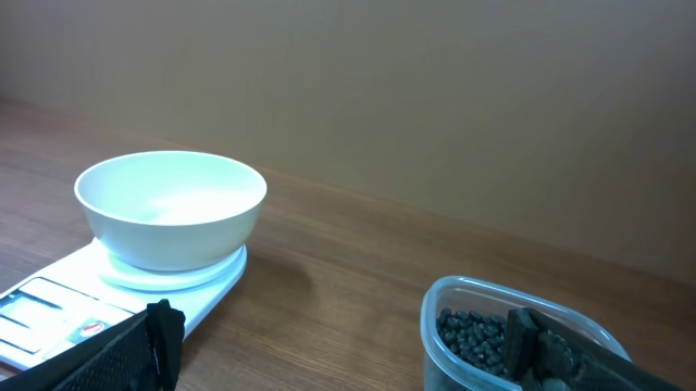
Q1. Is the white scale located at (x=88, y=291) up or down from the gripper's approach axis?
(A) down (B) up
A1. A

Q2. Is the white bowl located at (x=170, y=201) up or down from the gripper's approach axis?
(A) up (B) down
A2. B

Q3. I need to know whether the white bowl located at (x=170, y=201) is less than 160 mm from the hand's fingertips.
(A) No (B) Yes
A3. A

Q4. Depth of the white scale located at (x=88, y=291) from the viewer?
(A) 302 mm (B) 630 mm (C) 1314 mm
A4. A

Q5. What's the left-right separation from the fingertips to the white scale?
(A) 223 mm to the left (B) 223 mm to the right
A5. A

